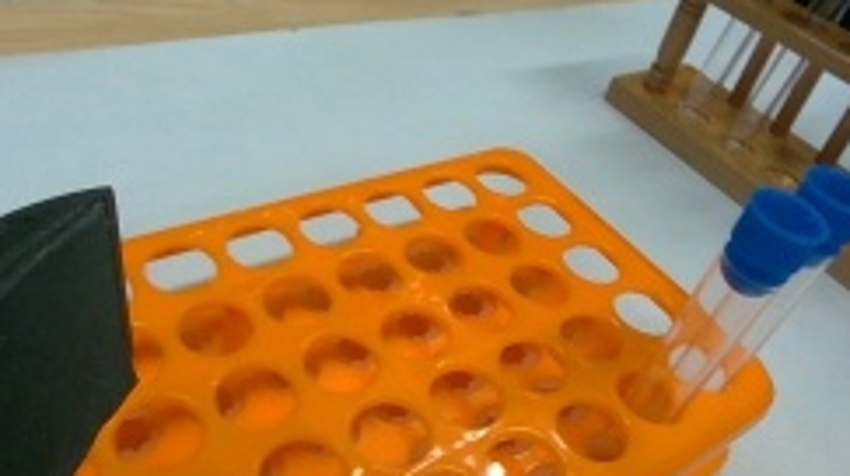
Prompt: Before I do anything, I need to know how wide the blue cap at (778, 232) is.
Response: About 1.6 centimetres

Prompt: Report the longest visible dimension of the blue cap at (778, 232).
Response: About 2.3 centimetres

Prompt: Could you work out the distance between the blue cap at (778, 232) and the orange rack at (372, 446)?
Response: About 9.9 centimetres

